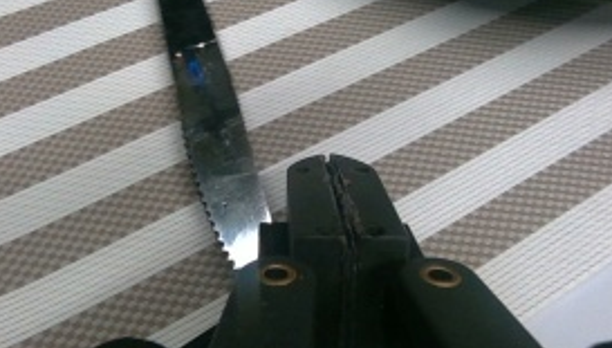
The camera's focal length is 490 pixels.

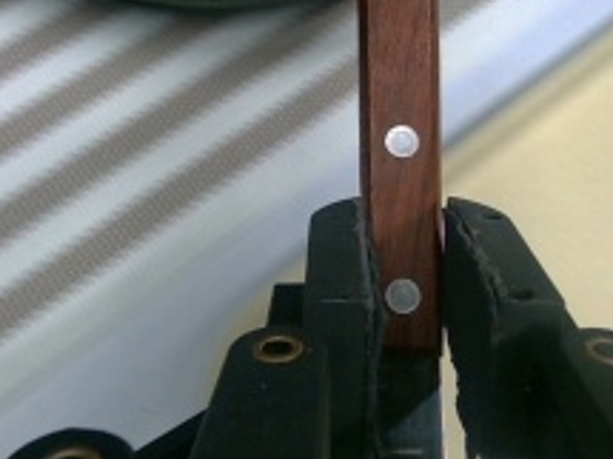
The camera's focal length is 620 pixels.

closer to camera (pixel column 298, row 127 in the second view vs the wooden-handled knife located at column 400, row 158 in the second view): The wooden-handled knife located at column 400, row 158 in the second view.
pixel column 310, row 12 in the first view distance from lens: 144 mm.
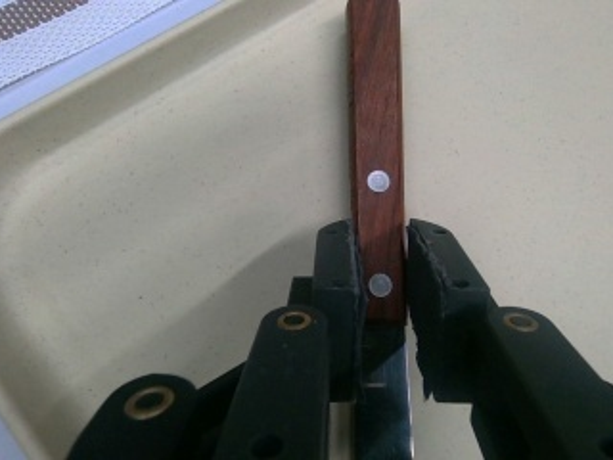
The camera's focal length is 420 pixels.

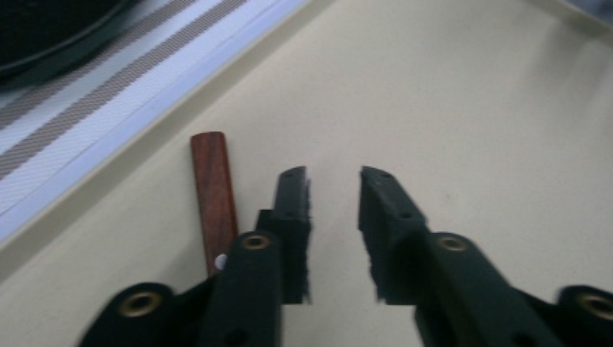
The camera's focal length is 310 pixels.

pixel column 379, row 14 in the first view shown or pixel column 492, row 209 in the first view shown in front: Pixel column 492, row 209 in the first view shown.
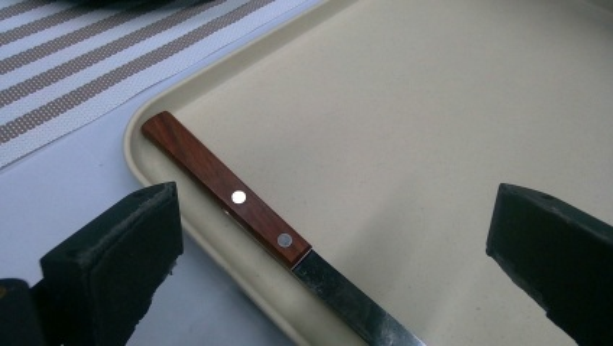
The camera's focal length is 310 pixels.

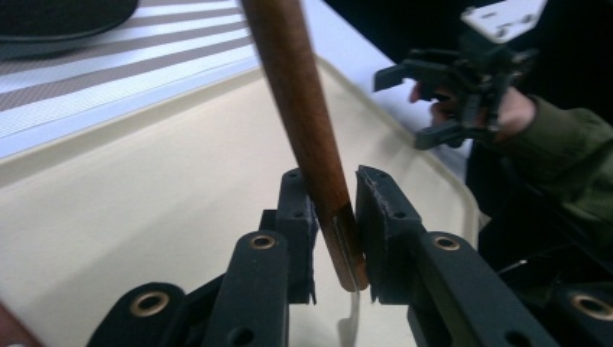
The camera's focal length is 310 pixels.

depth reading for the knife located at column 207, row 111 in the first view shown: 122 mm.
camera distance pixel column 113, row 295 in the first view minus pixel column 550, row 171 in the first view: -22 mm.
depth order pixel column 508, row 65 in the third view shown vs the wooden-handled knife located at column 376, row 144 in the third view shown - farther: Pixel column 508, row 65 in the third view shown.
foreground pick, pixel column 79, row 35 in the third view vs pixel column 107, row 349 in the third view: Pixel column 107, row 349 in the third view.
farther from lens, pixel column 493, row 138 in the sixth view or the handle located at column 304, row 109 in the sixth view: Pixel column 493, row 138 in the sixth view.
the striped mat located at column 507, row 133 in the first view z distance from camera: 130 mm.
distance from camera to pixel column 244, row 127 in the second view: 190 mm.
